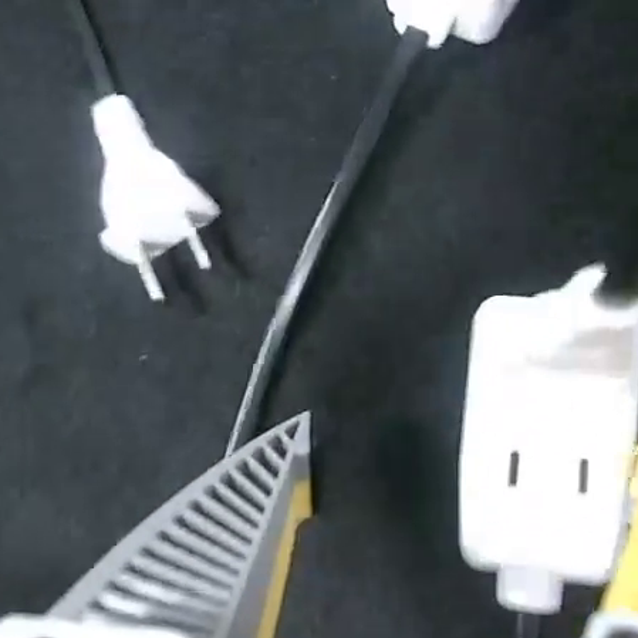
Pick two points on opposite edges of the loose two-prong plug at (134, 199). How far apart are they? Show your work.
Real span ~ 2.2 cm
Opposite edges: (104, 225), (177, 164)
Span in pixels = sqrt((177 - 104)**2 + (225 - 164)**2) = 95 px
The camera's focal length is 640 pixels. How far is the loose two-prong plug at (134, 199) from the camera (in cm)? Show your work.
Depth = focal length * real span / span in pixels = 640 * 2.2 / 95 = 14.8 cm
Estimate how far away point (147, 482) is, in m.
0.145
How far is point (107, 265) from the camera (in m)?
0.153
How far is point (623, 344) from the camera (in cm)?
11.8
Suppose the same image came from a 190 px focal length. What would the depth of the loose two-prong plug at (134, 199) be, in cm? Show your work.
Depth = focal length * real span / span in pixels = 190 * 2.2 / 95 = 4.4 cm
